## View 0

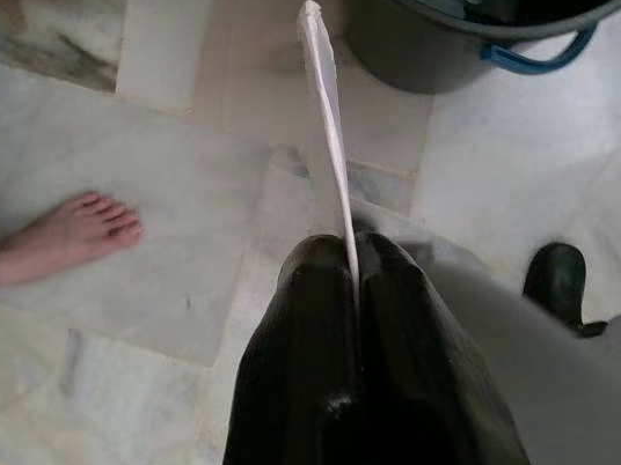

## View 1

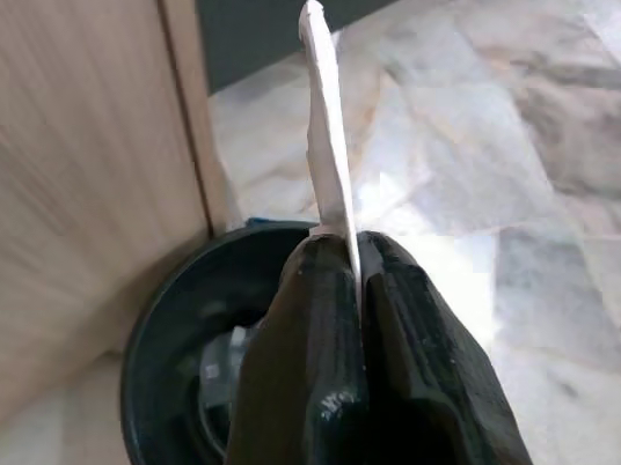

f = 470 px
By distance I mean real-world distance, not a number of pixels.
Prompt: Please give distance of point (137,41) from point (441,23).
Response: 91.0 centimetres

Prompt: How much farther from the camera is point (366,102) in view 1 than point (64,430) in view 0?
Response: 22.7 centimetres

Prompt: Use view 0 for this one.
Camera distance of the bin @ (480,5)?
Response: 57.1 centimetres

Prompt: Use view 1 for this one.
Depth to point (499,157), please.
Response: 87.8 centimetres

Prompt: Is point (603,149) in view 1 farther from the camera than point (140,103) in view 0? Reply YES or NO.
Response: YES

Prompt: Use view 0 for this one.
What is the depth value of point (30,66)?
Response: 64.4 centimetres

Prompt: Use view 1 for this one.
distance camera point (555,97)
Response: 94.6 centimetres

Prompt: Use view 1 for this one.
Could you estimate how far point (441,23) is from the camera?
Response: 98.7 centimetres

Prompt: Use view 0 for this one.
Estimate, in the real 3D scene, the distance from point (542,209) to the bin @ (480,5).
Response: 27.4 centimetres

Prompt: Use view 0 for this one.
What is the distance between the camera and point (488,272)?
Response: 61.8 centimetres

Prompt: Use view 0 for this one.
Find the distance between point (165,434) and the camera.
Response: 65.4 centimetres

